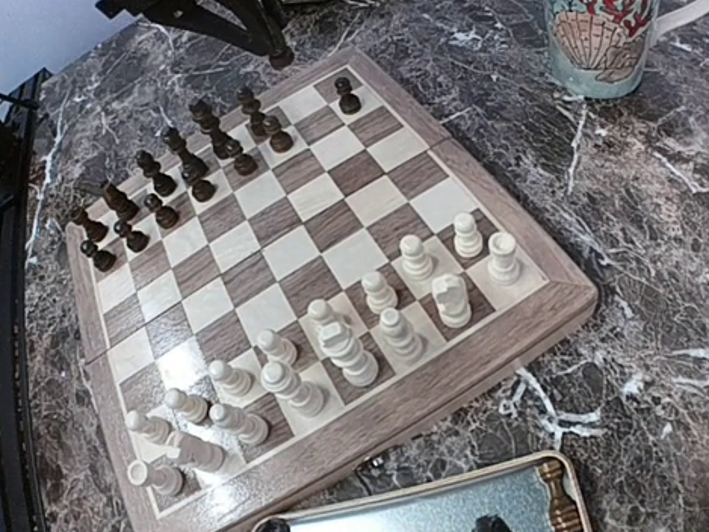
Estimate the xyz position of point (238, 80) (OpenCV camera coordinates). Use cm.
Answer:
(-11.4, -18.0, 47.6)

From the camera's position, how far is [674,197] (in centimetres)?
29.0

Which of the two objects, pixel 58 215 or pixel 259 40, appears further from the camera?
pixel 58 215

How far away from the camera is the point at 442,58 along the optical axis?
41.3cm

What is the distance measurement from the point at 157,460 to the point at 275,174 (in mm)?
201

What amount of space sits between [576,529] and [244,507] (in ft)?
0.540

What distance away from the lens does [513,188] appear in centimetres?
32.7

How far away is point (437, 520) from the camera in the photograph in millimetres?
237

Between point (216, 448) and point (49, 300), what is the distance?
24.7 cm

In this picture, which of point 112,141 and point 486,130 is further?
point 112,141

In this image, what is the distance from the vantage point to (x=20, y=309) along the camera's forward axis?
408mm

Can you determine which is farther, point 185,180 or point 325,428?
point 185,180

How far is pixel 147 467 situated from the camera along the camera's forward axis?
0.234m

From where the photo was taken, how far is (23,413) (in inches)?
13.62

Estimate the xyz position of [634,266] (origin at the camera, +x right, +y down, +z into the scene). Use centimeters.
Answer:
(16.5, 0.0, 27.6)

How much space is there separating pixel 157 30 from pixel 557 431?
2.101 ft

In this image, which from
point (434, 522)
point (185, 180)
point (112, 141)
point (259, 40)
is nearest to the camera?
point (434, 522)

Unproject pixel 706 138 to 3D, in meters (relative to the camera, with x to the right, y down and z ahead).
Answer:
(0.251, -0.094, 0.305)

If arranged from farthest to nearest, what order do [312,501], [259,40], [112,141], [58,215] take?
[112,141] > [58,215] > [259,40] > [312,501]

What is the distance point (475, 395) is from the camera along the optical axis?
25.9cm

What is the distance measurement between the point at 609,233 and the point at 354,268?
15.8cm

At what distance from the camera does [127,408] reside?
11.42 inches

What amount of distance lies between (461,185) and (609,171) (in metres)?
0.106
